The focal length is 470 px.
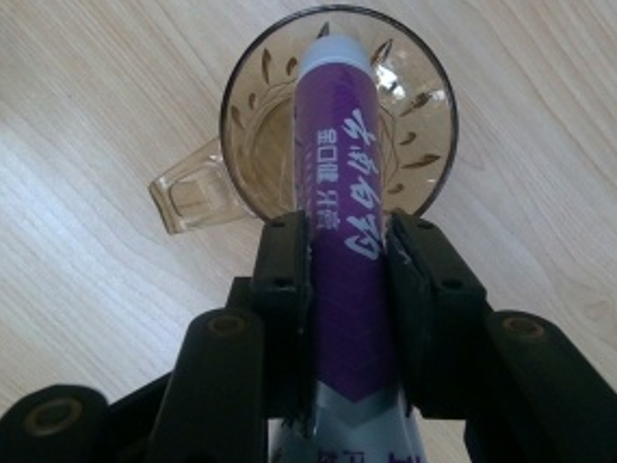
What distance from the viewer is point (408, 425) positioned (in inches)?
3.37

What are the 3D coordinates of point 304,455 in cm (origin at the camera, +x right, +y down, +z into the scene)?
(-0.1, 3.9, 8.1)

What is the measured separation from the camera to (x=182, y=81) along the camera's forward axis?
244 mm

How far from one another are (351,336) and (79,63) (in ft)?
0.732

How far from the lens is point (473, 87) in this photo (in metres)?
0.255

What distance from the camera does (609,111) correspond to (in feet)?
0.855

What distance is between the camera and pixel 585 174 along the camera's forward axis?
26.2 centimetres

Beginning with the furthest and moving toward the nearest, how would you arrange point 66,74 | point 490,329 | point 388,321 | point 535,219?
point 535,219 → point 66,74 → point 388,321 → point 490,329

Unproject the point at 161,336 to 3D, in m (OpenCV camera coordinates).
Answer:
(-0.079, 0.057, 0.251)

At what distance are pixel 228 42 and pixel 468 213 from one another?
0.158 metres

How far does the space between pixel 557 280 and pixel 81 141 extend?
270 millimetres

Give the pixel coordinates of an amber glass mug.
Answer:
(269, 126)

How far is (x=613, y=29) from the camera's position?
25.8 centimetres

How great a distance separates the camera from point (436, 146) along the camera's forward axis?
16.6 cm

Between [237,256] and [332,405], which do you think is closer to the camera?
[332,405]

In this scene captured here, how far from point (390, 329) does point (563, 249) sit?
21.4 cm

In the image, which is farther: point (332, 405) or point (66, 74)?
point (66, 74)

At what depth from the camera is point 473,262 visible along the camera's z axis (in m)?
0.261

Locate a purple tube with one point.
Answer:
[340, 200]
